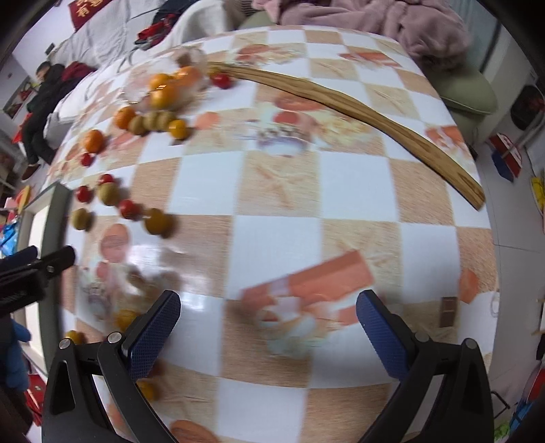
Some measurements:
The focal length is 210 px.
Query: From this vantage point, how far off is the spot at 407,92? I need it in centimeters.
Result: Around 18.0 cm.
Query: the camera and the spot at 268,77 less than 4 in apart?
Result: No.
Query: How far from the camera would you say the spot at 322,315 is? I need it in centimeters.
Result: It's about 13.1 cm away.
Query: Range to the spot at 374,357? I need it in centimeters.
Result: The camera is 11.6 cm from the spot at 374,357.
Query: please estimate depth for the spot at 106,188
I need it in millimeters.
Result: 167 mm.
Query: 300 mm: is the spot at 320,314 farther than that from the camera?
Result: No.
